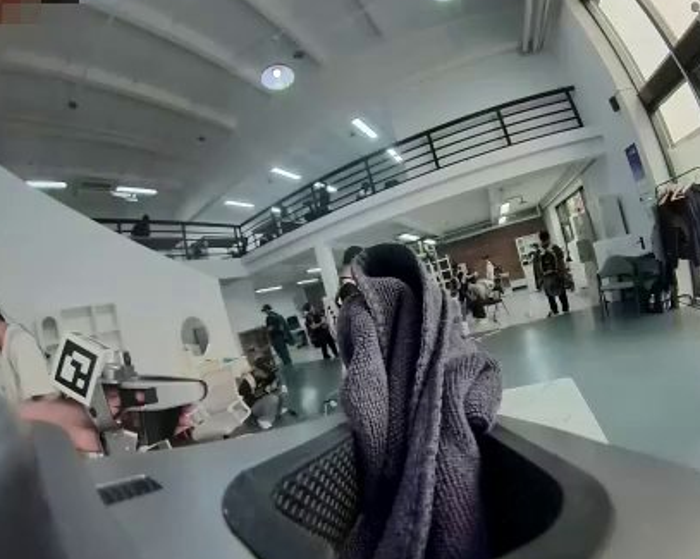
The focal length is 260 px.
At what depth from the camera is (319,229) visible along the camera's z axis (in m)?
5.01

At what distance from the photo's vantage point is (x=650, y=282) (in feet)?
5.87

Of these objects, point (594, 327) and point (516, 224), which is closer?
point (594, 327)

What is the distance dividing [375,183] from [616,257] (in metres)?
4.16

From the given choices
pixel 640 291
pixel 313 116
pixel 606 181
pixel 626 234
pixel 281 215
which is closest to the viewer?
pixel 640 291

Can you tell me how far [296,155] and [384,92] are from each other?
8.358 ft

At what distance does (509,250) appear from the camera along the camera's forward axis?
5.47 meters

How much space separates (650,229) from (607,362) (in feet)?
6.84

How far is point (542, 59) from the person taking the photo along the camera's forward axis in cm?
292.3

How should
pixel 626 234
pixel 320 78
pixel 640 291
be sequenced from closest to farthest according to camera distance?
1. pixel 640 291
2. pixel 626 234
3. pixel 320 78

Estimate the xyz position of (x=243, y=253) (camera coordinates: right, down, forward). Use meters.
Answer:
(-2.521, -0.598, 6.145)

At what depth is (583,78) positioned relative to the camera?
7.533 feet

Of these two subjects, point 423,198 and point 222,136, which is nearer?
point 423,198

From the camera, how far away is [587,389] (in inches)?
54.30

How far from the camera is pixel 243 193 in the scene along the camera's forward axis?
669.4 cm

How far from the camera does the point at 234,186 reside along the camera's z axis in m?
6.45

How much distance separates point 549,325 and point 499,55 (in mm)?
4914

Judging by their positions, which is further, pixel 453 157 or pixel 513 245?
pixel 513 245

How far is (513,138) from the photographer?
3.42 m

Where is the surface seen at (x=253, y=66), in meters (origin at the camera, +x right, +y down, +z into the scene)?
(-1.955, -3.800, 3.991)

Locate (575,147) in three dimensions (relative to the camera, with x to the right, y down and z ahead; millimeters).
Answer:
(3384, -2161, 2775)

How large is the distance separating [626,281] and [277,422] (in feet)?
16.07

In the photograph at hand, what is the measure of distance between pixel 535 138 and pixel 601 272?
2.38 m
